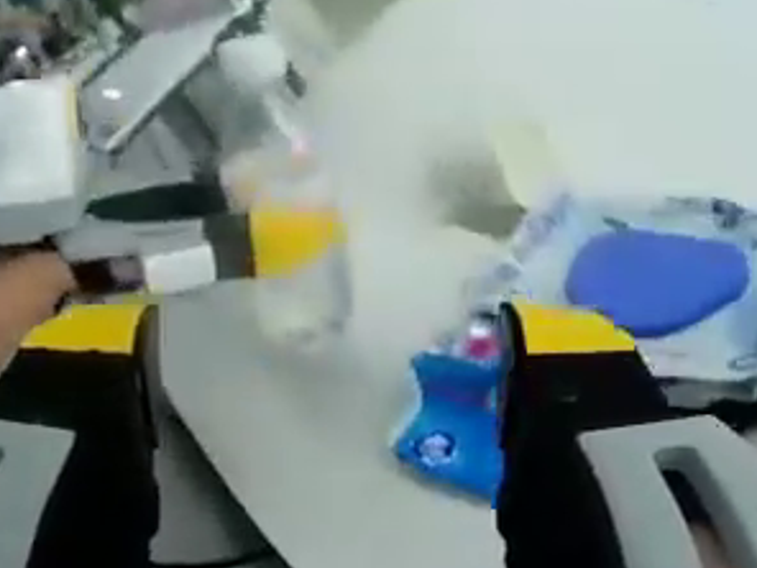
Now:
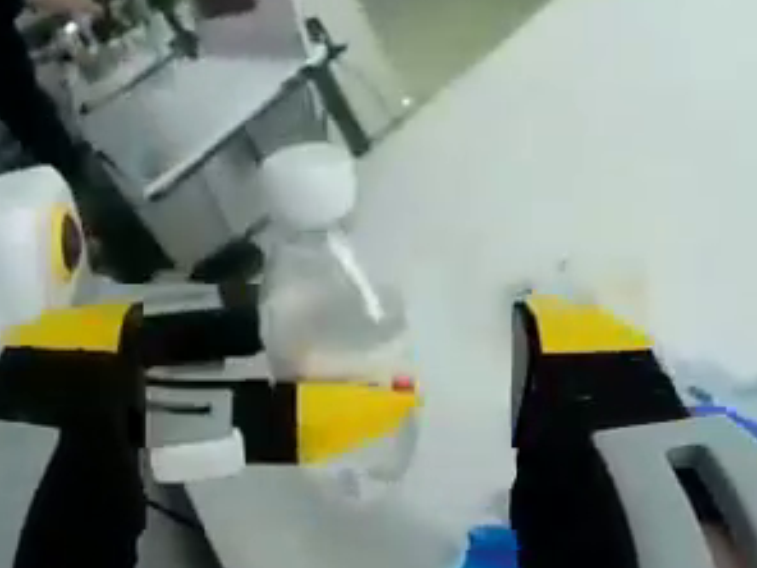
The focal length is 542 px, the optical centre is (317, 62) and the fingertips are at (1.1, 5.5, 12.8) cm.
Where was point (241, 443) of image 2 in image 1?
[211, 257]
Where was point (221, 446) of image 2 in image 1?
[192, 256]
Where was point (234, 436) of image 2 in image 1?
[203, 248]
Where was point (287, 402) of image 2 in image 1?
[244, 229]
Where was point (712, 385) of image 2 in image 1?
[627, 213]
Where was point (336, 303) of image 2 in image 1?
[274, 151]
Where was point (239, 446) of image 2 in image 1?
[209, 259]
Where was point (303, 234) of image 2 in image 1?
[242, 94]
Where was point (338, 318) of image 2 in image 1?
[277, 162]
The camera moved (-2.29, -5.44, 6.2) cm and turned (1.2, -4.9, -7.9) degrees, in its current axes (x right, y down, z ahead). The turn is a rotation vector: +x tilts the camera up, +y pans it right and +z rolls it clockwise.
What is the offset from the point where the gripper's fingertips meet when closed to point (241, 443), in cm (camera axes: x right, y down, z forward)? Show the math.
Match in image 1: (211, 257)
Lens distortion: too large to triangulate
Depth by eye ~ 14.3 cm
Right of the camera ~ -2.5 cm
Down from the camera ~ 12.4 cm
Offset = (right, down, depth) - fingertips = (-2.5, 12.4, 14.3) - (1.1, 5.5, 12.8) = (-3.6, 6.9, 1.5) cm
Between the fingers? no
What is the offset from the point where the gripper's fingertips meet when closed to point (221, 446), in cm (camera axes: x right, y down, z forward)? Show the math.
Match in image 1: (192, 256)
Lens distortion: too large to triangulate
Depth by eye ~ 13.8 cm
Right of the camera ~ -3.1 cm
Down from the camera ~ 12.2 cm
Offset = (right, down, depth) - fingertips = (-3.1, 12.2, 13.8) - (1.1, 5.5, 12.8) = (-4.2, 6.7, 1.0) cm
Between the fingers? no
